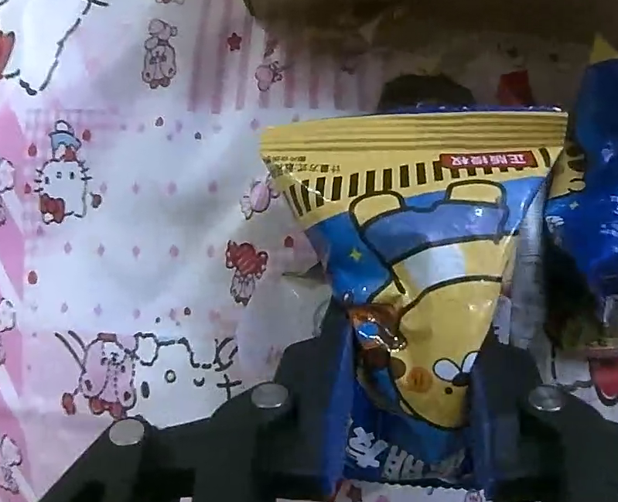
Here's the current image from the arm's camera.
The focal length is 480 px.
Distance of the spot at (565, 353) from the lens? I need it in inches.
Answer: Close to 6.4in.
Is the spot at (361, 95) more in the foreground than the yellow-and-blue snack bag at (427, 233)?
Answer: no
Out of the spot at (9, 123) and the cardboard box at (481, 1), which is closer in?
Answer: I'd say the cardboard box at (481, 1).
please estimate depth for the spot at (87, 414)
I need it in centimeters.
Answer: It's 15.9cm away.
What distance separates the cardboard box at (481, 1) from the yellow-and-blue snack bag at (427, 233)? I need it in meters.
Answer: About 0.102m, straight-line.
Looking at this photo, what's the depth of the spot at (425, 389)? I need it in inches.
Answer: Looks like 3.7in.
